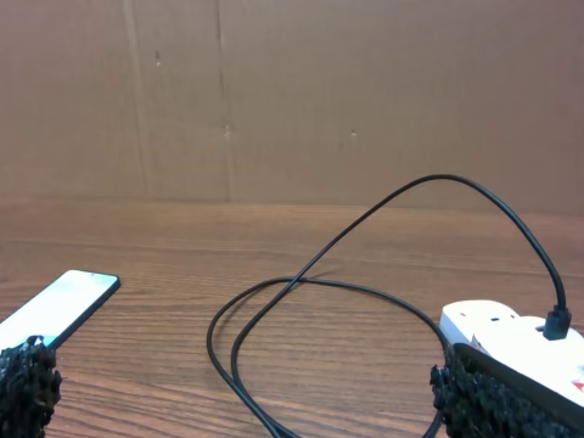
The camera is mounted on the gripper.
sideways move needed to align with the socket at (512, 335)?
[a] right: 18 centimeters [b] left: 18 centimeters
[a] right: 18 centimeters
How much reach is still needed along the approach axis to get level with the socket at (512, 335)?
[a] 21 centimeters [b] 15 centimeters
[b] 15 centimeters
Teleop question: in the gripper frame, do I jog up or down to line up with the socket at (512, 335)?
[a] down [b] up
[a] down
